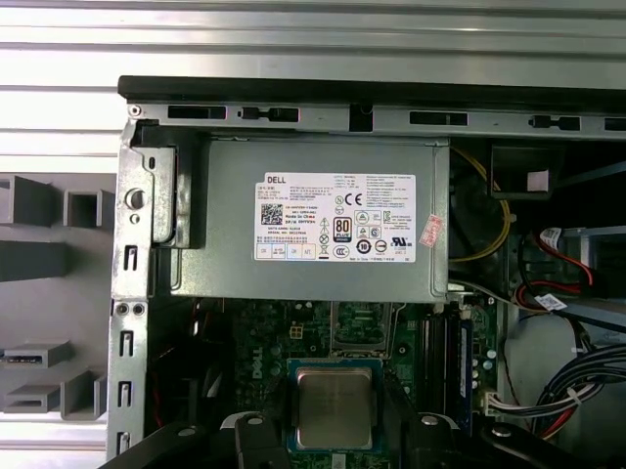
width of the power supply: 7.7 cm
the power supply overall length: 11.5 cm
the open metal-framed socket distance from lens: 32.6 cm
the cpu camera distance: 14.9 cm
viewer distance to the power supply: 18.6 cm
